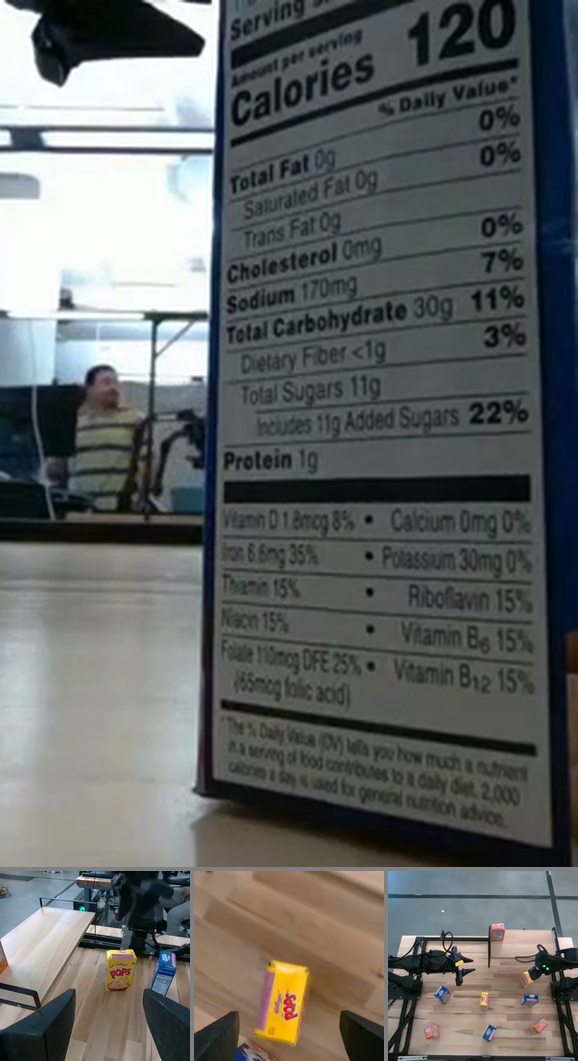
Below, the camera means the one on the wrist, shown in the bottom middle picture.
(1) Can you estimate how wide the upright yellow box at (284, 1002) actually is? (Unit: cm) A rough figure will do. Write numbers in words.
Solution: Four centimetres
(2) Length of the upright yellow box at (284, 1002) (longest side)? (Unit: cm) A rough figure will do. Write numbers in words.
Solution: Seven centimetres
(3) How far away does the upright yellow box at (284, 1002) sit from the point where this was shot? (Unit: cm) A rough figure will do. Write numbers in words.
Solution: Eighteen centimetres
